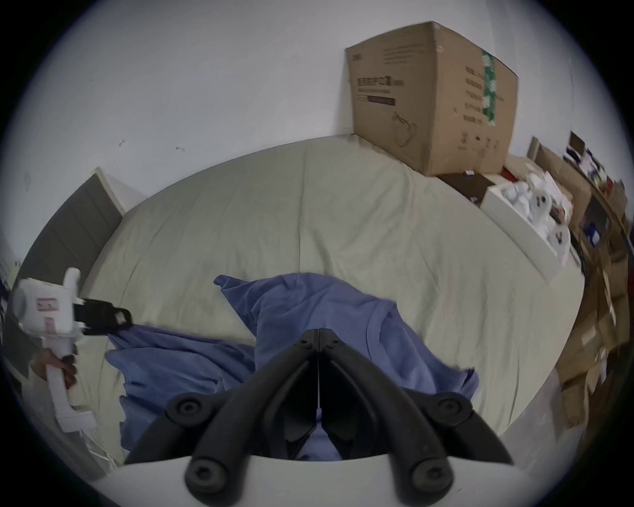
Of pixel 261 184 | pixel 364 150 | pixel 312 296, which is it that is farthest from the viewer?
pixel 364 150

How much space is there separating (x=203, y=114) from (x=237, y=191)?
1.829 feet

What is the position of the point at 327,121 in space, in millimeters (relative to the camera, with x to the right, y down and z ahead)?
(53, -685, 816)

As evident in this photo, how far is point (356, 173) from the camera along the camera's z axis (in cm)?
51.0

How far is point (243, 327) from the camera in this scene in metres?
0.24

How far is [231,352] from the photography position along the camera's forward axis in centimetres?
21.4

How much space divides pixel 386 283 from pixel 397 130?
0.57 meters

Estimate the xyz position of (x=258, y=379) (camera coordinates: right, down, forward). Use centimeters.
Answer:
(-2.3, 4.9, 6.0)

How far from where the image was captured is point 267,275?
0.30 metres

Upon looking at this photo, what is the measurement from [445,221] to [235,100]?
964mm

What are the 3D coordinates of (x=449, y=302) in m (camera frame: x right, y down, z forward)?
(0.196, 0.073, 0.227)

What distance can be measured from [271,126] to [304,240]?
30.15 inches

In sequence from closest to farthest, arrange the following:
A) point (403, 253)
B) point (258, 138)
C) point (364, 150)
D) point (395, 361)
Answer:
point (395, 361) → point (403, 253) → point (364, 150) → point (258, 138)

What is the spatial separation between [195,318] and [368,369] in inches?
11.70

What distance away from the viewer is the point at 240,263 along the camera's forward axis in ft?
1.06

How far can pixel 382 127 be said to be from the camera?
2.008 feet

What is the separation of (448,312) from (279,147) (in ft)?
3.01

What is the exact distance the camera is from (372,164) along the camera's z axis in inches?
21.51

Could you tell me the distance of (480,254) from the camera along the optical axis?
10.73 inches

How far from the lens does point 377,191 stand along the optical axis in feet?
1.42

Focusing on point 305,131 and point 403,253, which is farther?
point 305,131

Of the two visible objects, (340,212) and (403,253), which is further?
(340,212)

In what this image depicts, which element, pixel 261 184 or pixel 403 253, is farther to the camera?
pixel 261 184
